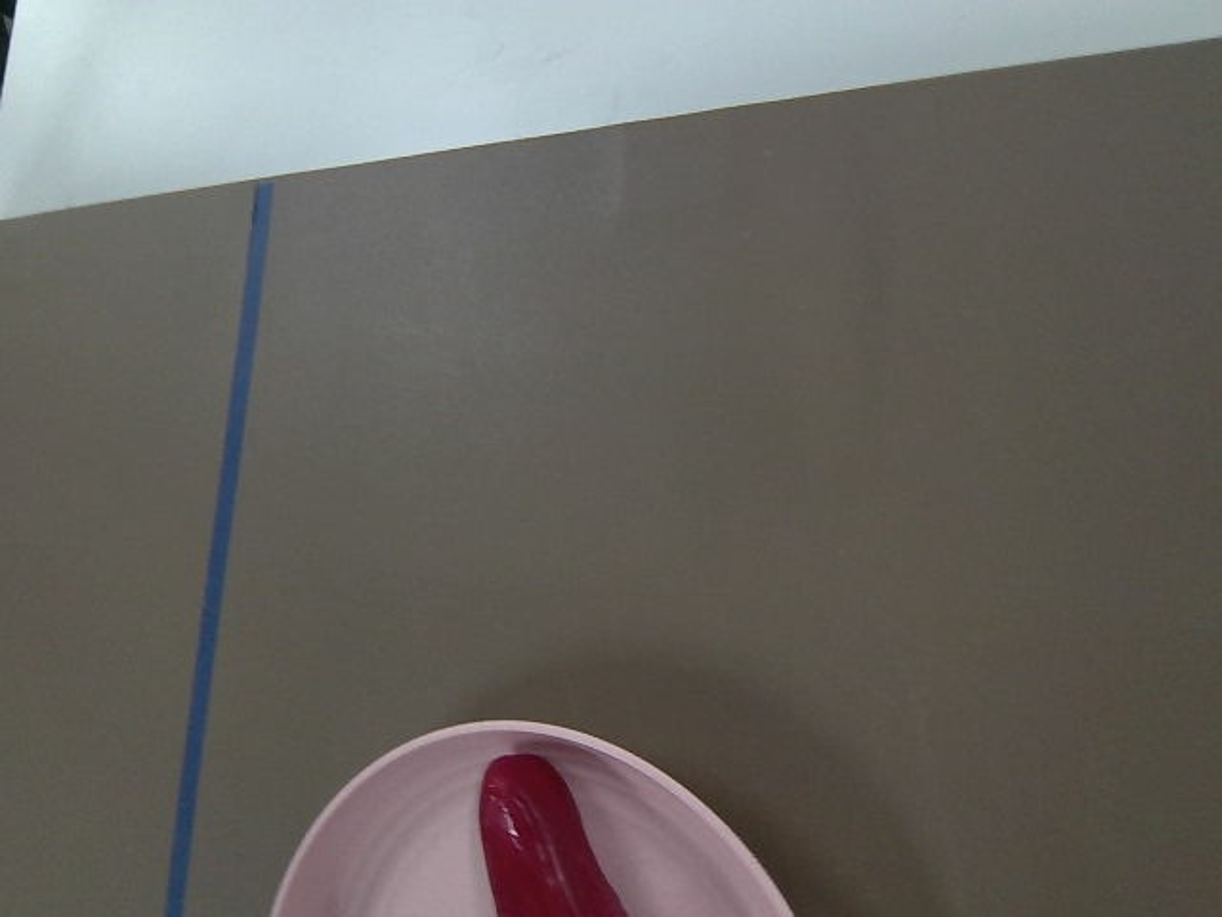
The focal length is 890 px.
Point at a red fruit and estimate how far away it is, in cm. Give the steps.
Location: (545, 874)
Endpoints: (489, 871), (582, 828)
Size in the image = √((582 - 489)² + (871 - 828)²) = 102 px
True size ≈ 3.2 cm
Depth = focal length · true size / size in the image = 890 · 3.2 / 102 = 27.9 cm
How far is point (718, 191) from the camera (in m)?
0.300
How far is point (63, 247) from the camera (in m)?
0.450
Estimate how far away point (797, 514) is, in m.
0.276
